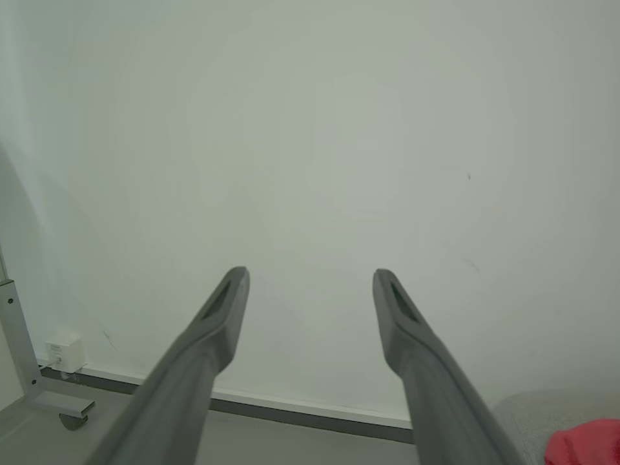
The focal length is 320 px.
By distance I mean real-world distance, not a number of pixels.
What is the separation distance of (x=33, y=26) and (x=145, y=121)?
0.350m

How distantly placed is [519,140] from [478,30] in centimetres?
18.4

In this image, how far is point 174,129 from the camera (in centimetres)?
66.7

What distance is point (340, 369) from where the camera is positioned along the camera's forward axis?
0.689 meters

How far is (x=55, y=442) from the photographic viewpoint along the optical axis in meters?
0.688

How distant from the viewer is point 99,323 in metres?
0.832

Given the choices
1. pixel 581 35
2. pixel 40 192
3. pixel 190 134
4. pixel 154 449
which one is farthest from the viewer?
pixel 40 192

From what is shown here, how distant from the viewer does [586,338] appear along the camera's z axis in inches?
21.55

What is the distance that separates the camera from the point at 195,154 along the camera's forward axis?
667mm

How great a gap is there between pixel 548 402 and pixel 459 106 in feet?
1.486

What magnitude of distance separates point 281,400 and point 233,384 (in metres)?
0.132

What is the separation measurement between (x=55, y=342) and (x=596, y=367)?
128.0cm

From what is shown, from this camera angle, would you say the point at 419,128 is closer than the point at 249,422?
Yes

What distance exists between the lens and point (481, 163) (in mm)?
538

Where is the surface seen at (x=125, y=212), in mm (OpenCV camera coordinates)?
(-432, -45, 739)

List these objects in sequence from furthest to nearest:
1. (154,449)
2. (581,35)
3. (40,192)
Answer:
(40,192) > (581,35) > (154,449)

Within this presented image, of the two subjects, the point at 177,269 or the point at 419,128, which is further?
the point at 177,269

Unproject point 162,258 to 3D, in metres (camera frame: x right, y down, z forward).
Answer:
(-0.349, 0.061, 0.739)

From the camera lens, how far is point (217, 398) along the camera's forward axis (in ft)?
2.540

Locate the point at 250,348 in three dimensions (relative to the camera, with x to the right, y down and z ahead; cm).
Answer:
(-14.4, 27.8, 73.2)

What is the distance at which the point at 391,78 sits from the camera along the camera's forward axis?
549 mm

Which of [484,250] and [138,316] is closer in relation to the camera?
[484,250]

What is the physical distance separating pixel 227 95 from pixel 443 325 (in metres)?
0.618
